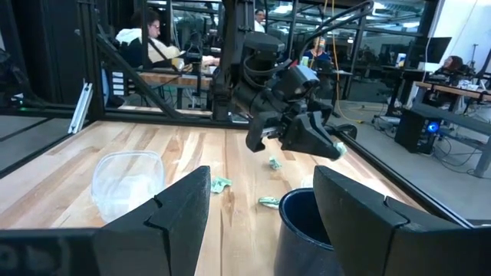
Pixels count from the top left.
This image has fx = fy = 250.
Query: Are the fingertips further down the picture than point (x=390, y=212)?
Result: no
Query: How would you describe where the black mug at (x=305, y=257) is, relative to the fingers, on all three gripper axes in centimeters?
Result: 3.6 right, 9.5 down, 4.7 forward
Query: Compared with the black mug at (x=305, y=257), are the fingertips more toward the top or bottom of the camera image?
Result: top
